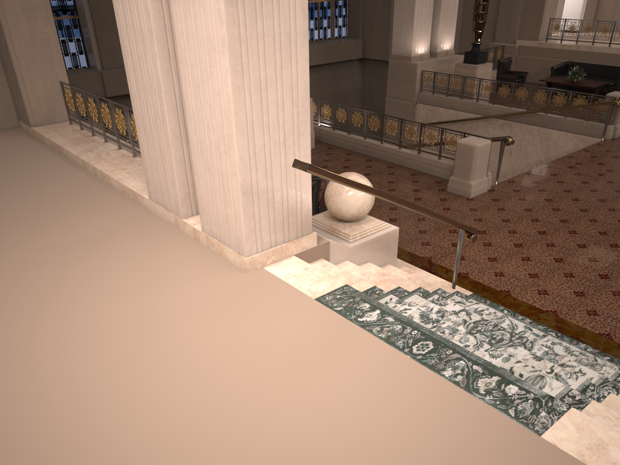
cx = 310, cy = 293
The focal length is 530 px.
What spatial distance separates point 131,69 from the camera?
15.3 ft

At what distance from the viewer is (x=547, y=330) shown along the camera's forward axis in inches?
195

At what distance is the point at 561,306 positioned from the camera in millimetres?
5563

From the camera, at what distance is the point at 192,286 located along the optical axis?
4.13 m

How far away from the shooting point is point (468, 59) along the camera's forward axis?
13266 millimetres

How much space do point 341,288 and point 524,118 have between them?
32.4 ft

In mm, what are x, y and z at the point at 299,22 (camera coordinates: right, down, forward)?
(-74, -1900, 3739)

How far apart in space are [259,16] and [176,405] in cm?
255

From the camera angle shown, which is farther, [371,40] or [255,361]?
[371,40]

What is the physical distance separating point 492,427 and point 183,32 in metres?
3.32

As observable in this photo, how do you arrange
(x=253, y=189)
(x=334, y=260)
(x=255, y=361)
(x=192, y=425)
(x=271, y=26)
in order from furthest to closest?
(x=334, y=260) > (x=253, y=189) > (x=271, y=26) > (x=255, y=361) > (x=192, y=425)

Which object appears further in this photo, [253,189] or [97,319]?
[253,189]

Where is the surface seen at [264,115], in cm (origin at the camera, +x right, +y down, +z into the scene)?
(-33, -129, 385)

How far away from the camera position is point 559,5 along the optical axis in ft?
66.2

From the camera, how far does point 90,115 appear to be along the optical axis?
7365 millimetres

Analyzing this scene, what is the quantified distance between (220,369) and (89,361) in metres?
0.85

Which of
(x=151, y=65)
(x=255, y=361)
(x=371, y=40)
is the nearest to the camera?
(x=255, y=361)

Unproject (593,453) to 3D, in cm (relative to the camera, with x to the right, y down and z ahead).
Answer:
(141, 80, 265)

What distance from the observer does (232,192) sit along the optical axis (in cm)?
408

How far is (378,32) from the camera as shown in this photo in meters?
20.3

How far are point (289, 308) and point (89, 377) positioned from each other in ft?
4.57

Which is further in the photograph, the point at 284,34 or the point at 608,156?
the point at 608,156

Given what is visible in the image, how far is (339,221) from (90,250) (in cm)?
236
